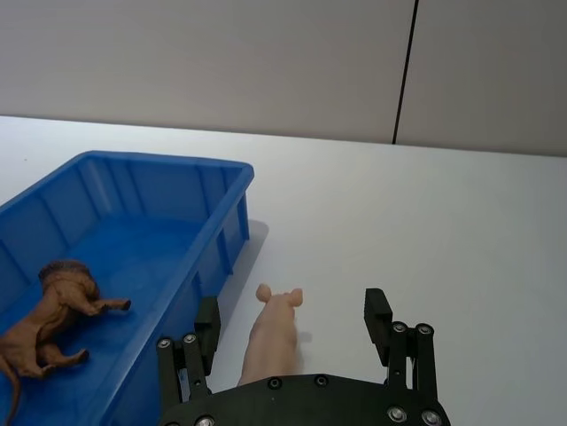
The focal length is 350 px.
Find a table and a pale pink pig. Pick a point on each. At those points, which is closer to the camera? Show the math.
Table: at (444, 204), depth ≈ 37.7 cm
Pale pink pig: at (274, 337), depth ≈ 20.0 cm
Depths: 20.0 < 37.7
Closer to the camera: pale pink pig
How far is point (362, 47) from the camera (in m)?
0.435
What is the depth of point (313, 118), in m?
0.507
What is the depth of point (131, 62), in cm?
52.0
